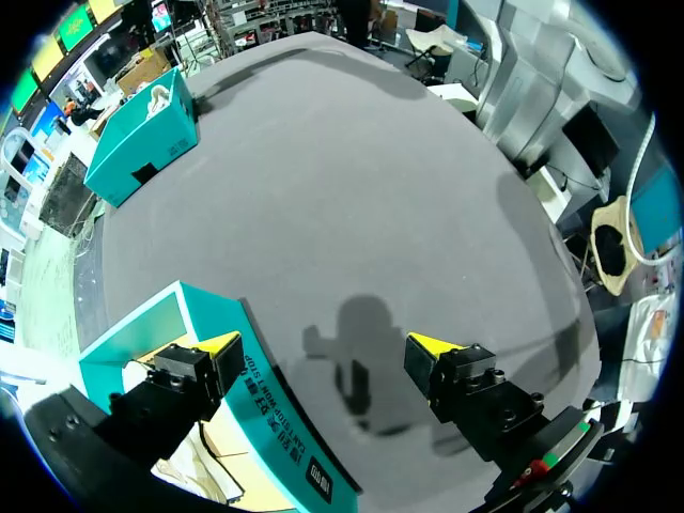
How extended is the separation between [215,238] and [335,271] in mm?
206

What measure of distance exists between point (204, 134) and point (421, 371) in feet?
1.991

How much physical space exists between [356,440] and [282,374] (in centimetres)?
14.5

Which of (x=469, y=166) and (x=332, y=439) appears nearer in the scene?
(x=332, y=439)

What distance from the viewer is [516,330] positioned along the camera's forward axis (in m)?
0.269

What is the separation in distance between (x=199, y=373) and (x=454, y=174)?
1.465 feet

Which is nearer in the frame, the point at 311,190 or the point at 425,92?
the point at 311,190

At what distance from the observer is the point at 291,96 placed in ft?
1.477

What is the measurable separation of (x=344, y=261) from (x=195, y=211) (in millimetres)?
291

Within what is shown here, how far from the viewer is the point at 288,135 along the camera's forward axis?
0.403 metres

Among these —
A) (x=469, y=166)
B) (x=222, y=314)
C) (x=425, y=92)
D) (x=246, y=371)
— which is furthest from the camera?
(x=425, y=92)

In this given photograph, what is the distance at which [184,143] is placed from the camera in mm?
392

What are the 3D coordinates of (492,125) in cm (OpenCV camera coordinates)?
(56.3, -46.8, 56.3)

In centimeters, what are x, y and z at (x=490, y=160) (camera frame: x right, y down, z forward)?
(33.4, -20.5, 37.1)

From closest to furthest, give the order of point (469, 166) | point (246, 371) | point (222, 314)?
point (246, 371) → point (222, 314) → point (469, 166)

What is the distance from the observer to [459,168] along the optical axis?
365mm

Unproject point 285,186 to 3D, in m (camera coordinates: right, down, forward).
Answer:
(-0.083, -0.117, 0.362)

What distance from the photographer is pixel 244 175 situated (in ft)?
1.232

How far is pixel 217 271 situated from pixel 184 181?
0.780 feet

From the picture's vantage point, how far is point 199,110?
473mm

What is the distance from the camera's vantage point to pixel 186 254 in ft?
1.089

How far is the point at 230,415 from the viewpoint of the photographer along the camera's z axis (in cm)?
13.5

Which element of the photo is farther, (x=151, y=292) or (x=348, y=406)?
(x=151, y=292)
